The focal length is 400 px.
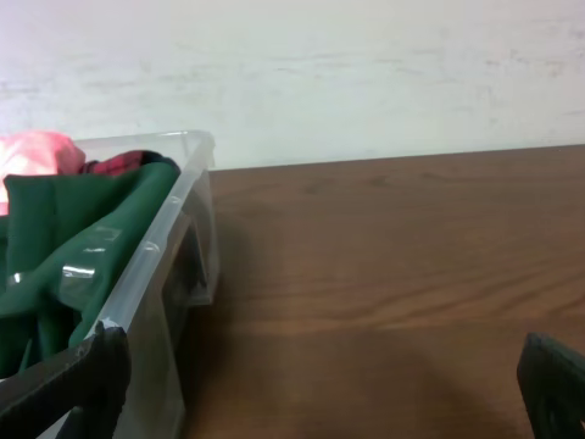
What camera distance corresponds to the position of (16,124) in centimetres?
61.5

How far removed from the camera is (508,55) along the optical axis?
0.535 meters

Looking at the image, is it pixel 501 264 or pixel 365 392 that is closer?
pixel 365 392

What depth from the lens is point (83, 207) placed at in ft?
0.856

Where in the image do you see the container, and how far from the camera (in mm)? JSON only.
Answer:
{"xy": [151, 274], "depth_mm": 204}

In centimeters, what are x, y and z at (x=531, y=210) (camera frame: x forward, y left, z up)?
(44.7, -28.5, 1.1)

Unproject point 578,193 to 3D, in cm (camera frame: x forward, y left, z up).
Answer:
(46.9, -36.1, 3.3)

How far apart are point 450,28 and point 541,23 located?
0.128 meters

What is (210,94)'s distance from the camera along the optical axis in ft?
1.900

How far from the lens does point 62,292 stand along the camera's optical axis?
0.638ft

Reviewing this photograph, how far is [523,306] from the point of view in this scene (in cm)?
32.1

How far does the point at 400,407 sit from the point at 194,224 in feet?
0.650

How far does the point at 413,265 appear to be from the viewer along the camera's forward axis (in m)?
0.385

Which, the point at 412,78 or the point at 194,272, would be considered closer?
the point at 194,272

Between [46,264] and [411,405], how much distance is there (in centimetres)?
23.1

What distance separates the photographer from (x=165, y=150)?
1.168ft

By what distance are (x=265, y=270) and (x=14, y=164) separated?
0.739ft

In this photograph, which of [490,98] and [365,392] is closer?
[365,392]
